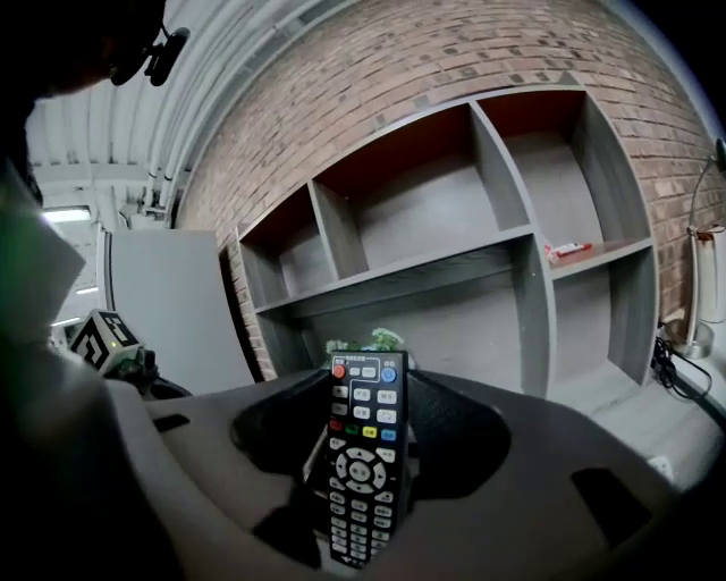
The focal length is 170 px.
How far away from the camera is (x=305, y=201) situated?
0.355 m

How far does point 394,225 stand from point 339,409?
1.187 ft

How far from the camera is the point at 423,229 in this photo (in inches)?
13.57

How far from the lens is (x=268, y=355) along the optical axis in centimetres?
43.2

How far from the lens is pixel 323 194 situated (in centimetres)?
31.2

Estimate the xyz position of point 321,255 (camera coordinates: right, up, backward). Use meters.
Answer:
(-0.127, 0.095, -0.470)

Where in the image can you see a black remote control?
[361,453]

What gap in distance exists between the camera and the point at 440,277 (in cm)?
32.8

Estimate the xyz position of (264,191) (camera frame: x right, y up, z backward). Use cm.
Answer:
(-39.5, 38.3, -55.7)

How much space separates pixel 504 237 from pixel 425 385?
211 mm

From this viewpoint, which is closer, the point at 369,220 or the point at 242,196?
the point at 369,220

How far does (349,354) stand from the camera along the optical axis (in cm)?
10.1

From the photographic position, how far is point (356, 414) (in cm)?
8.8

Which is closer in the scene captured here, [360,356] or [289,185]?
[360,356]

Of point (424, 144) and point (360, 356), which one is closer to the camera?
point (360, 356)

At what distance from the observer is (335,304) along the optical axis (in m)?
0.451

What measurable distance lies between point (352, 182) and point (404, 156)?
0.395 feet

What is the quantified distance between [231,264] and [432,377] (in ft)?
3.269
